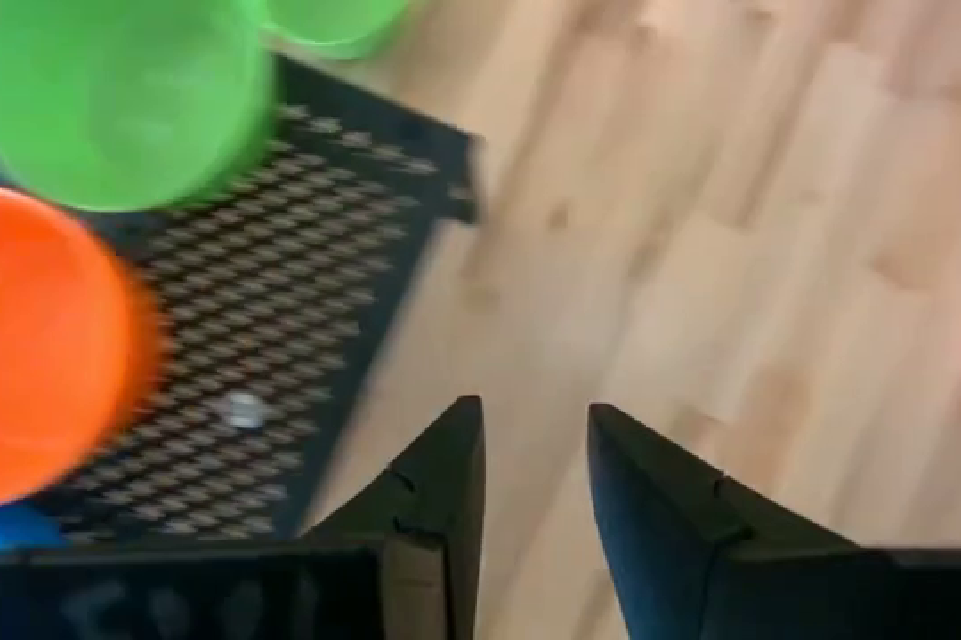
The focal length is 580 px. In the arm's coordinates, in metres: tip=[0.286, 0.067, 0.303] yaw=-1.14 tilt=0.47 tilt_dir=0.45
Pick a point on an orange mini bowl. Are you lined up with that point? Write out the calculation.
Orange mini bowl: at (36, 320)
Where the gripper would land: (511, 403)
Gap right in the picture ≈ -0.212 m
Gap up in the picture ≈ 0.038 m
Picture right, in the arm's axes = (cos(yaw), sin(yaw)) = (cos(-1.14), sin(-1.14)) = (0.418, -0.909)
Picture up, in the arm's axes = (-sin(yaw), cos(yaw)) = (0.909, 0.418)
Move = gap right × picture right + gap up × picture up = -0.212 × (0.418, -0.909) + 0.038 × (0.909, 0.418) = (-0.054, 0.209) m
New position = tip + move = (0.286, 0.067) + (-0.054, 0.209) = (0.232, 0.276) m
Length of the move = √((-0.054)² + 0.209²) = 0.216 m
Lined up (within 0.02 m)? 0.216 ≥ 0.02, so no
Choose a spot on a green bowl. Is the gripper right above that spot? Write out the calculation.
Green bowl: at (116, 88)
Where the gripper would land: (511, 403)
Gap right in the picture ≈ -0.181 m
Gap up in the picture ≈ 0.144 m
Picture right, in the arm's axes = (cos(yaw), sin(yaw)) = (cos(-1.14), sin(-1.14)) = (0.418, -0.909)
Picture up, in the arm's axes = (-sin(yaw), cos(yaw)) = (0.909, 0.418)
Move = gap right × picture right + gap up × picture up = -0.181 × (0.418, -0.909) + 0.144 × (0.909, 0.418) = (0.055, 0.225) m
New position = tip + move = (0.286, 0.067) + (0.055, 0.225) = (0.341, 0.292) m
Length of the move = √(0.055² + 0.225²) = 0.232 m
Lined up (within 0.02 m)? 0.232 ≥ 0.02, so no
